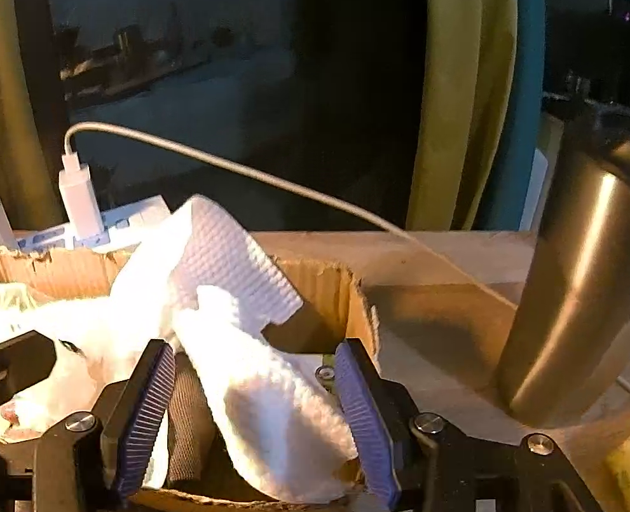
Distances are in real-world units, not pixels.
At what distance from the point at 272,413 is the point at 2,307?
0.177 m

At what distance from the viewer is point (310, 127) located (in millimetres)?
754

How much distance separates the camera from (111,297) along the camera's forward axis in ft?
0.588

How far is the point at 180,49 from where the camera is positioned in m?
0.582

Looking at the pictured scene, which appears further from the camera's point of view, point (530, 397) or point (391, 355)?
point (391, 355)

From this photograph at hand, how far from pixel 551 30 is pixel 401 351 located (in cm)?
118.8

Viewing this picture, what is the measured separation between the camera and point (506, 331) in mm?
259

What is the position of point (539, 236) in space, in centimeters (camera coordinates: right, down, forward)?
(11.6, -0.9, 17.8)

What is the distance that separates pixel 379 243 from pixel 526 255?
0.473ft

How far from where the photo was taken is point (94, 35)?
0.498 metres

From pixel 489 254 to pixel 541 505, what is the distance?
0.998 feet

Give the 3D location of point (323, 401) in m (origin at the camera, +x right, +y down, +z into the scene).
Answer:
(0.004, 0.050, 0.131)

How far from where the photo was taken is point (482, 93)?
2.240 feet

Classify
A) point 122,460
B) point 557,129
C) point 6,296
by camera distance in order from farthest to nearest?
point 557,129
point 6,296
point 122,460

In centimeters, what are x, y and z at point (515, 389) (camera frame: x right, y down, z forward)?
(12.1, 7.8, 20.2)

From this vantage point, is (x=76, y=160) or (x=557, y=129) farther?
(x=557, y=129)

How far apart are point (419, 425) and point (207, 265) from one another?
0.429 feet

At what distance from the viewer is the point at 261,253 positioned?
0.207 m

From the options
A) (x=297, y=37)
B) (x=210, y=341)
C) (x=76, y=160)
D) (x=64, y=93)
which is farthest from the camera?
(x=297, y=37)

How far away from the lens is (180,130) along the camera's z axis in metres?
0.667

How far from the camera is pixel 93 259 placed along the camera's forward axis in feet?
0.700

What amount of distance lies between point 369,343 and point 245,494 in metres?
0.094

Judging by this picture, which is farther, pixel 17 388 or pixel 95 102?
pixel 95 102
